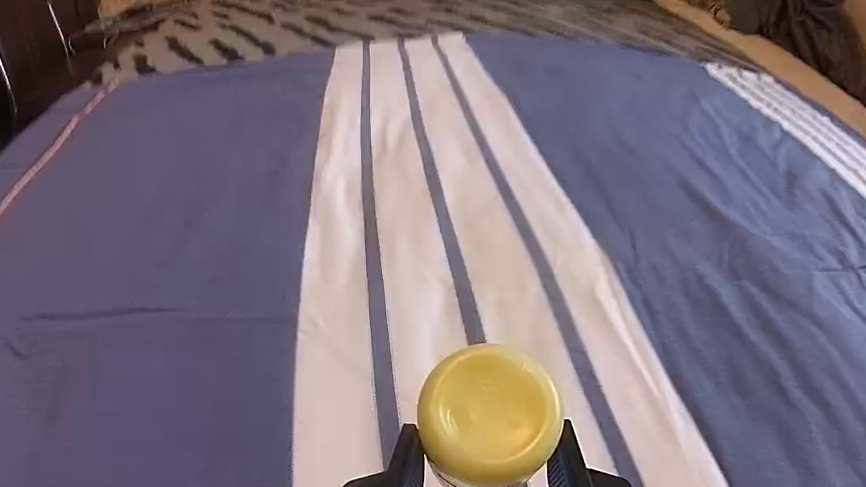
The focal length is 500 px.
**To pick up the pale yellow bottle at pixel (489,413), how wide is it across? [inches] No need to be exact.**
around 1 inch

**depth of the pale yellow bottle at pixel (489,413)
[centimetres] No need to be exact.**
around 10 centimetres

